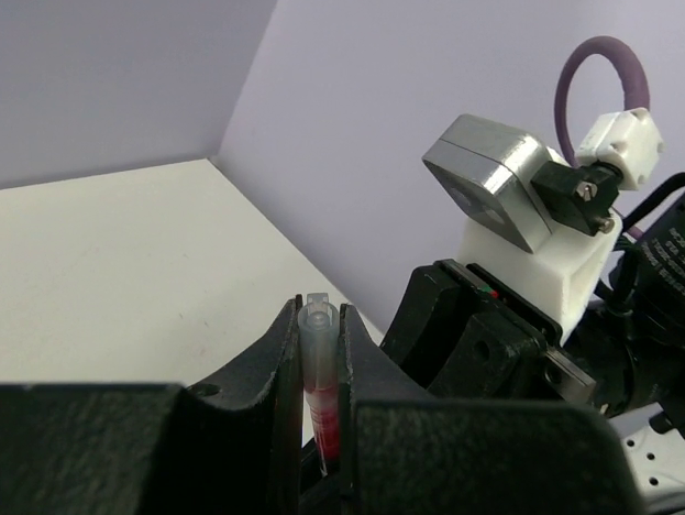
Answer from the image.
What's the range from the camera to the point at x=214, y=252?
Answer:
Close to 28.6 inches.
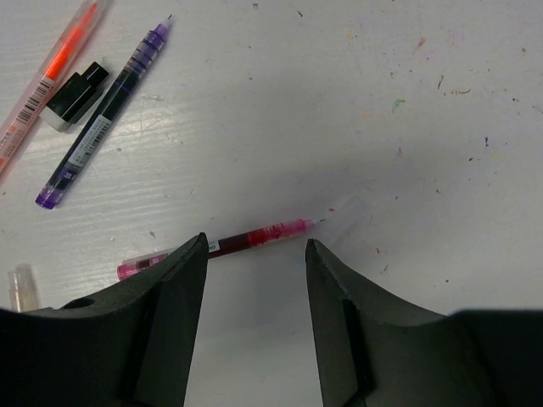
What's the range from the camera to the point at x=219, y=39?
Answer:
Close to 7.3 inches.
